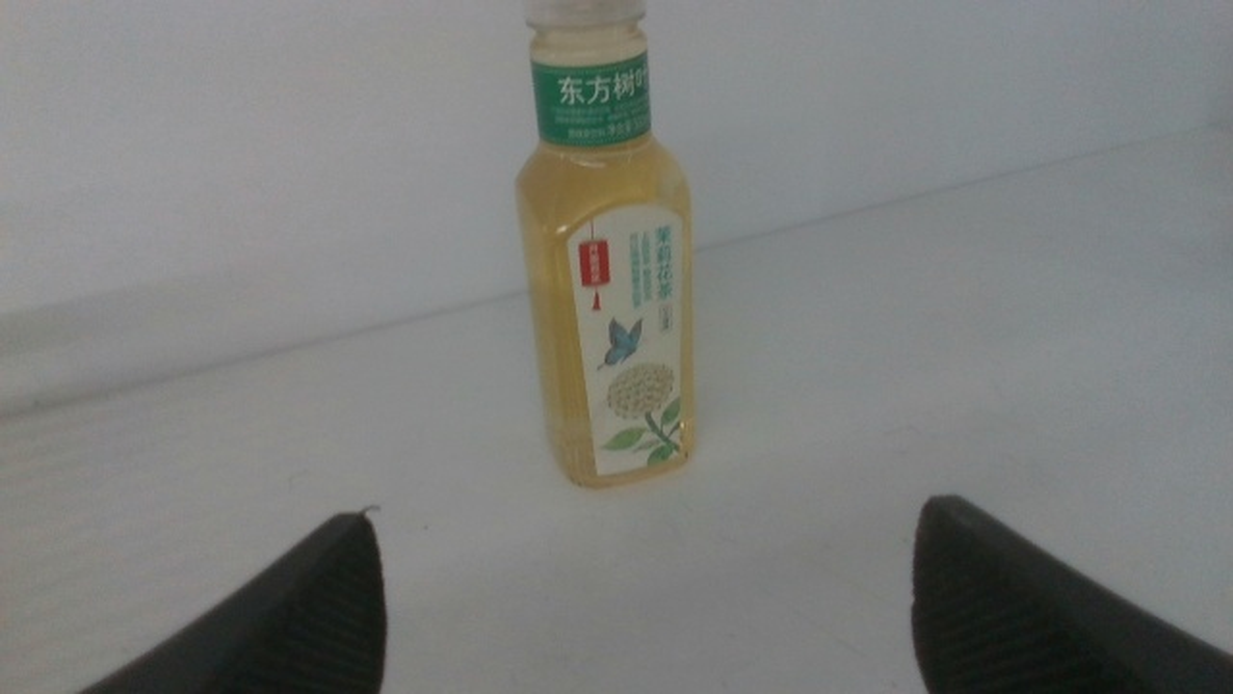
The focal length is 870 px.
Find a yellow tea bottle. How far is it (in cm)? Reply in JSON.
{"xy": [602, 180], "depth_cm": 30.0}
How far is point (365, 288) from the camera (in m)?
0.49
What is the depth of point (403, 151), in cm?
45.4
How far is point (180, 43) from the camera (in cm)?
39.3
